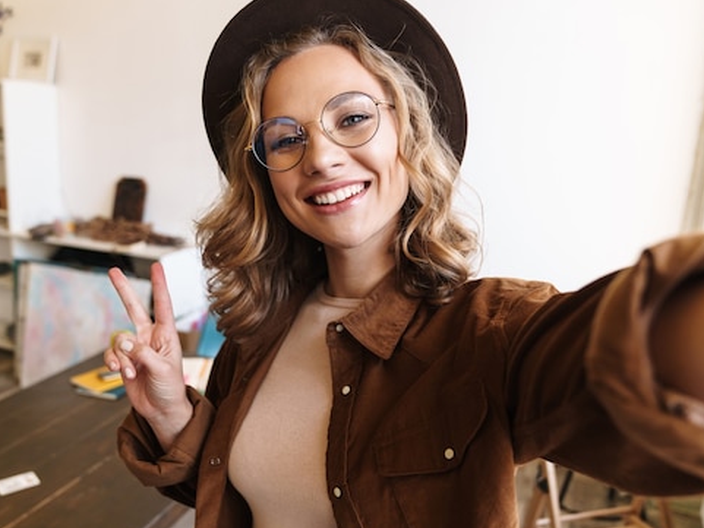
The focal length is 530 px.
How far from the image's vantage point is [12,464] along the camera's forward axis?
151 cm

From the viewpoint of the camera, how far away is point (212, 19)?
332 cm

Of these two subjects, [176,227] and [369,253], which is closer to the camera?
[369,253]

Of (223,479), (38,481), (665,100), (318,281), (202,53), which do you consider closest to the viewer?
(223,479)

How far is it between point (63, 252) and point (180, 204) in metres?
1.06

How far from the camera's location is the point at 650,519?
264 centimetres

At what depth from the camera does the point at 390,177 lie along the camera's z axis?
35.7 inches

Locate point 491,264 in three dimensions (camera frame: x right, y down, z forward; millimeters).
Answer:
(769, 0, 2951)

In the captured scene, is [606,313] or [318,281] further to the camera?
[318,281]

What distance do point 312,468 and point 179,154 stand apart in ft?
10.4

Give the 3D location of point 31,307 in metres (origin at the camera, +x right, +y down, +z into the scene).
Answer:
(-2.26, 0.31, 3.74)

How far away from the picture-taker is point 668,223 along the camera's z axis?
256cm

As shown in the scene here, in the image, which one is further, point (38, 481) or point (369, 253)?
point (38, 481)

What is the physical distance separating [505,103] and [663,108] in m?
0.72

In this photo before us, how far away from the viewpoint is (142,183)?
3.71 meters

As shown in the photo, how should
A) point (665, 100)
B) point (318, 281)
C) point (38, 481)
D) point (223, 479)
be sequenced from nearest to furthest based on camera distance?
1. point (223, 479)
2. point (318, 281)
3. point (38, 481)
4. point (665, 100)

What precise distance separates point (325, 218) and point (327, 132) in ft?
0.47

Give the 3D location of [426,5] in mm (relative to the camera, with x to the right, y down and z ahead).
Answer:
(393, -1367, 2820)

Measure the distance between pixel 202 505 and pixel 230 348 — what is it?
0.31 metres

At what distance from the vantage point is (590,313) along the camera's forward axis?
0.53 metres

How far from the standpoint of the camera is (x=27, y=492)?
1.40 metres

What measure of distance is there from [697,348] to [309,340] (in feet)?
2.25

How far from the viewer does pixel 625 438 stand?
0.50 m
